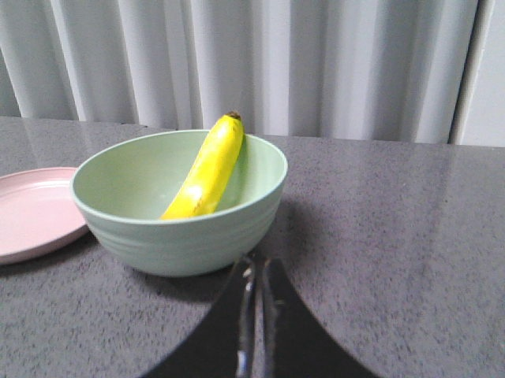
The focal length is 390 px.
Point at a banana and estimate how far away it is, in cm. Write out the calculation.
Location: (199, 196)
Endpoints: (193, 162), (227, 182)
Size in the image = √((227 − 193)² + (182 − 162)²) = 39 px
Actual size ≈ 4.1 cm
Depth = focal length × actual size ÷ size in the image = 390 × 4.1 ÷ 39 = 41.0 cm
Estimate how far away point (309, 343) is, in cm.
7.2
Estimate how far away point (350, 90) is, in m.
0.645
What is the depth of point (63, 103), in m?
0.804
